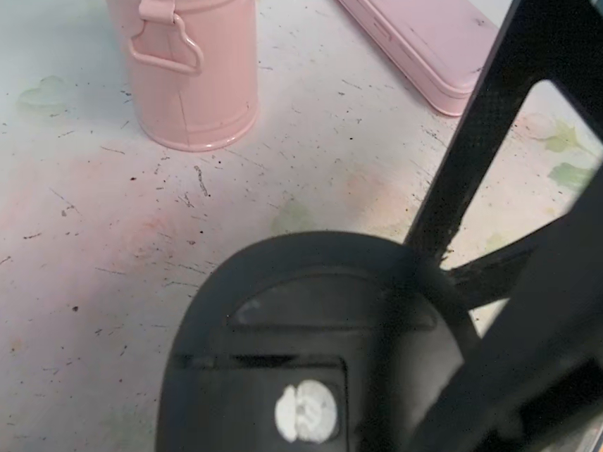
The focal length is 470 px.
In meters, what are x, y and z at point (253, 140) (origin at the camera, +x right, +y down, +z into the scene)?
(-0.034, -0.057, 0.350)

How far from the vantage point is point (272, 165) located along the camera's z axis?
33.7cm

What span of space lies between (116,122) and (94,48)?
0.086 metres

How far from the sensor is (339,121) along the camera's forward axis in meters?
0.367

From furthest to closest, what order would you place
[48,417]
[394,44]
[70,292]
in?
[394,44] → [70,292] → [48,417]

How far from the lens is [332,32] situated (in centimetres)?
43.3

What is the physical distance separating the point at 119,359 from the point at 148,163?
13.1 cm

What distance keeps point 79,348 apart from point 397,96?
28.4 centimetres

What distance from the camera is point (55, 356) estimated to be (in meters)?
0.255

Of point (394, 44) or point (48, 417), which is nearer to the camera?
point (48, 417)

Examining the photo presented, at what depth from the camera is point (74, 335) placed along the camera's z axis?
0.858ft

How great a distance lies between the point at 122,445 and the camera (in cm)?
23.1

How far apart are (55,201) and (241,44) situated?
0.491ft

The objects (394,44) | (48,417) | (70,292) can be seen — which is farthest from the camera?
(394,44)

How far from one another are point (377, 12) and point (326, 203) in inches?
7.11

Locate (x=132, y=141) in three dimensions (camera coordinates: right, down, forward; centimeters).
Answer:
(-11.7, -5.4, 34.4)

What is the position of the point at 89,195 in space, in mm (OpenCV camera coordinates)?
(-135, -17, 315)

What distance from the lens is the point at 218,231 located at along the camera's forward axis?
304 millimetres

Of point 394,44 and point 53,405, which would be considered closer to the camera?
point 53,405

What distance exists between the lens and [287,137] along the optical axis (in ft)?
1.163

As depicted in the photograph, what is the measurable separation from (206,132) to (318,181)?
0.082 m

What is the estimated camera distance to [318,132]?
359 millimetres
